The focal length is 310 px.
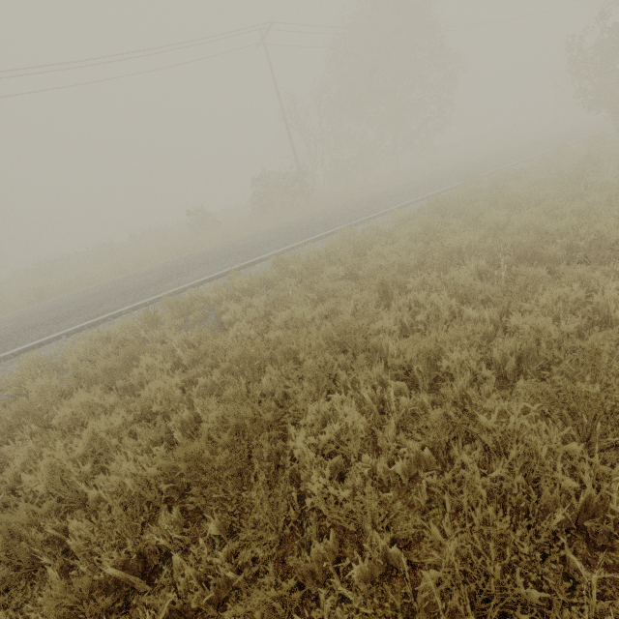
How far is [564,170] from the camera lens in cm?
1061

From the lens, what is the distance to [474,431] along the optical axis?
8.12 feet

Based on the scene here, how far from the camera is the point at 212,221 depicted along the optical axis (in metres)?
25.5

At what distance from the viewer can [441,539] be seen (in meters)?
1.72

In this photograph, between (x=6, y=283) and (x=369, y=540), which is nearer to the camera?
(x=369, y=540)

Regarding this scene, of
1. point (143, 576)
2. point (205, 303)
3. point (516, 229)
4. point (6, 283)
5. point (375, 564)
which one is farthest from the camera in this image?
point (6, 283)

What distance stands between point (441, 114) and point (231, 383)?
31.2 m

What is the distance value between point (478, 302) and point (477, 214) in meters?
4.65

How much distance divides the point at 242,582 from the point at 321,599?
59 cm

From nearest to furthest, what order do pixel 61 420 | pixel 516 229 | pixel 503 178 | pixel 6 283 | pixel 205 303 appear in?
pixel 61 420 < pixel 516 229 < pixel 205 303 < pixel 503 178 < pixel 6 283

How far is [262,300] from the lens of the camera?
267 inches

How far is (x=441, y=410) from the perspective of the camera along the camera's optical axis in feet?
8.63

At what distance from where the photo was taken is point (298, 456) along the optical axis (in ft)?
9.52

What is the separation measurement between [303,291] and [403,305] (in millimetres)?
2482

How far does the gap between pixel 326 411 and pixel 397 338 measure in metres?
1.31

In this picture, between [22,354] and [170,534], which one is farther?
[22,354]

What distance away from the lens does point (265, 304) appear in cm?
664

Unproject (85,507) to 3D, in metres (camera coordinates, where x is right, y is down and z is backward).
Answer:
(-2.35, 2.07, -3.25)

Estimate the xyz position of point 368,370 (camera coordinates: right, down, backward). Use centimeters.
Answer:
(66, 68, -344)

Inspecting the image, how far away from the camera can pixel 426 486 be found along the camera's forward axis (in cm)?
232

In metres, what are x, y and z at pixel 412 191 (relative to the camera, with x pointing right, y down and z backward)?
(5.32, -6.12, -16.00)

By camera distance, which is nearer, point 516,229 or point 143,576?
point 143,576

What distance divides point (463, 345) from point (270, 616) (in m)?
2.80
